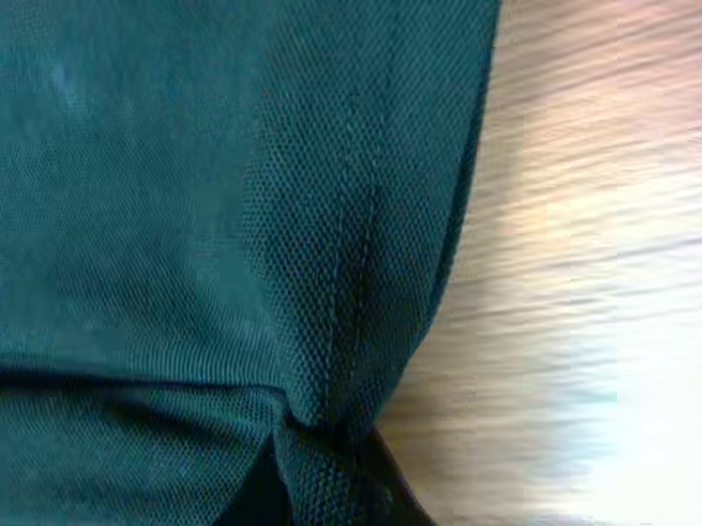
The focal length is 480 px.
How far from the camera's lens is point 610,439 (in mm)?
92

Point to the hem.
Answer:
(407, 190)

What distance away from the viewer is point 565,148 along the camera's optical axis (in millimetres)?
86

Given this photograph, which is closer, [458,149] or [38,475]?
[458,149]

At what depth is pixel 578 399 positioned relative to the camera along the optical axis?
9.2 cm

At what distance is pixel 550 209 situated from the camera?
0.289 ft

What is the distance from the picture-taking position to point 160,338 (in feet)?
0.326

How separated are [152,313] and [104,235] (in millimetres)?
21

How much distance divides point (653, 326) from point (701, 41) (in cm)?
4.9

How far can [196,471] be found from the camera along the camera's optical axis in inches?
3.95

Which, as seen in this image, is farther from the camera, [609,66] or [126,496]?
[126,496]

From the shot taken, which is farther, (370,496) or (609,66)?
(609,66)

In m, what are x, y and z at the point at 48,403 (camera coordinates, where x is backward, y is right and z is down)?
(-0.108, -0.071, 0.033)

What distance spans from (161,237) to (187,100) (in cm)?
2.9

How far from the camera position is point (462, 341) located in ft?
0.310

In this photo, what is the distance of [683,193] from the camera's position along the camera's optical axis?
3.29 inches

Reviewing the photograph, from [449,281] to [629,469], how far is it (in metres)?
0.049

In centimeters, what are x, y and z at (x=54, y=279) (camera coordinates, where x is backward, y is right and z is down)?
(-10.5, -6.8, 0.4)
